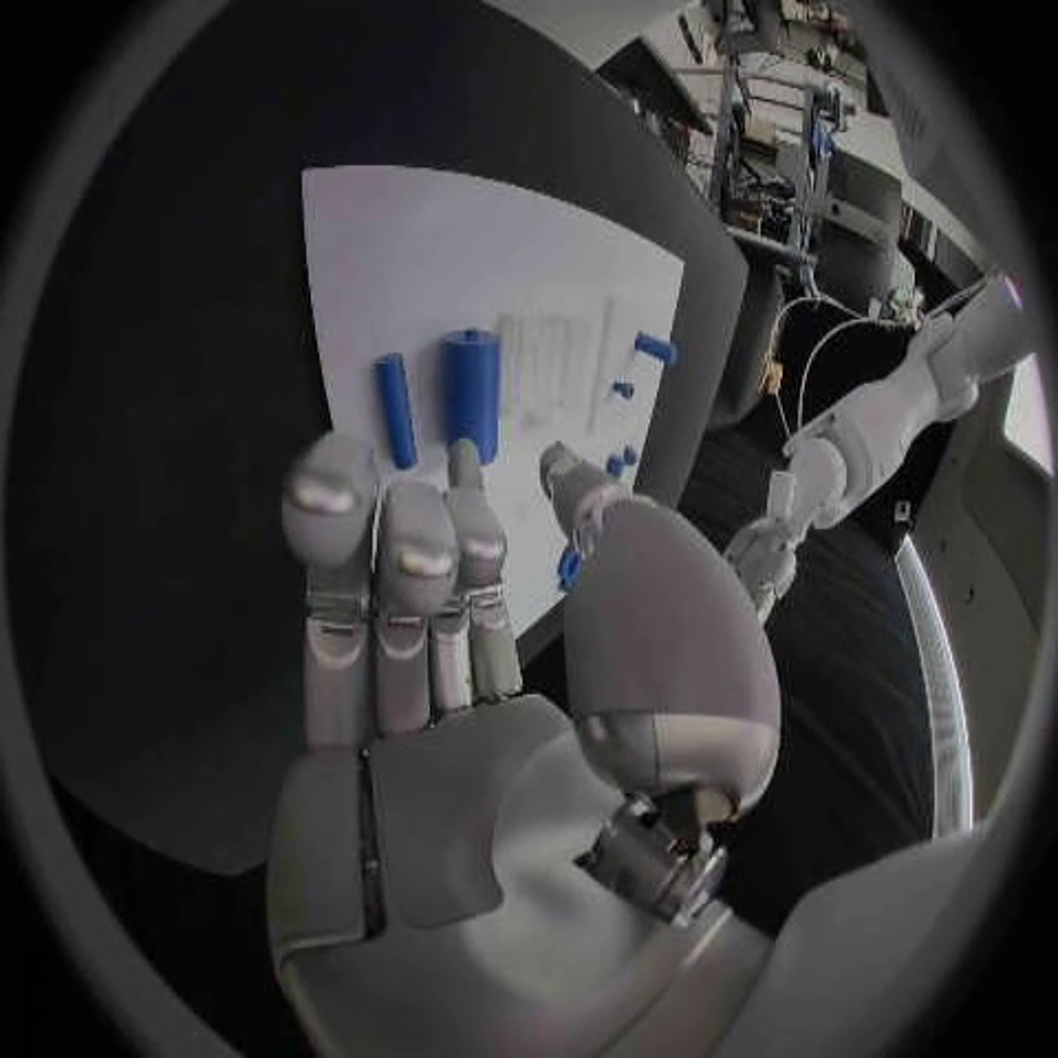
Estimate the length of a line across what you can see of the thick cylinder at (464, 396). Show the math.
Real size: about 3.0 cm
Edges: (444, 396), (499, 396)
Size in pixels = 499 - 444 = 55 px
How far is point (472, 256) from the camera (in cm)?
13.8
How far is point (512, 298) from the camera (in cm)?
16.7
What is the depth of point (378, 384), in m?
0.139
